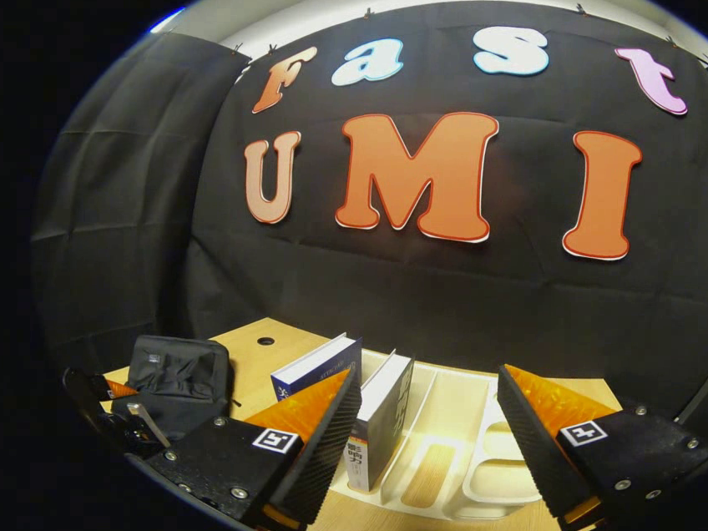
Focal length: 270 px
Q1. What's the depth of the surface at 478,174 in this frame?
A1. I'd say 45.0cm.

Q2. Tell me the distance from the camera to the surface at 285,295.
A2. Approximately 85.4cm.

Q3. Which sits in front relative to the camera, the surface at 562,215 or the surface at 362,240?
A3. The surface at 562,215 is closer.

